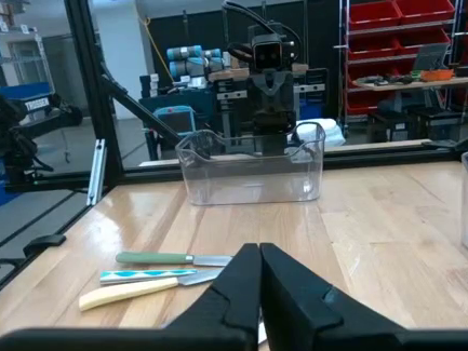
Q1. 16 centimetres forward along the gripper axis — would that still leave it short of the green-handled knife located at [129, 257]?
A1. Yes.

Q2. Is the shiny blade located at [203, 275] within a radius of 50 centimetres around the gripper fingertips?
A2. Yes.

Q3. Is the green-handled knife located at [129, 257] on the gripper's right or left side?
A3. My answer: left.

